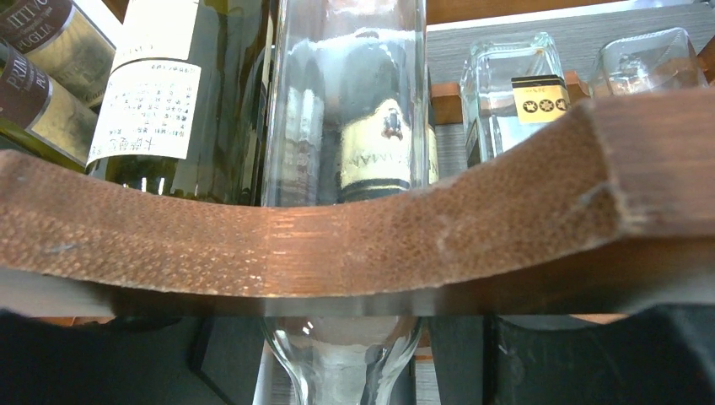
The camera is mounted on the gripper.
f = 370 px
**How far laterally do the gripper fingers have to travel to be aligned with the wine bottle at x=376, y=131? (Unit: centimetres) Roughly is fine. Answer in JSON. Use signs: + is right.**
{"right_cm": 1}

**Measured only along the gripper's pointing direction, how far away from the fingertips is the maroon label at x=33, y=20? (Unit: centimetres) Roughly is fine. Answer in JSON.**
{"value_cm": 17}

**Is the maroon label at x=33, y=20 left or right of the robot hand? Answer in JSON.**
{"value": "left"}

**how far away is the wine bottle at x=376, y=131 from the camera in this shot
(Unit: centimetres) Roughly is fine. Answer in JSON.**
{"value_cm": 11}

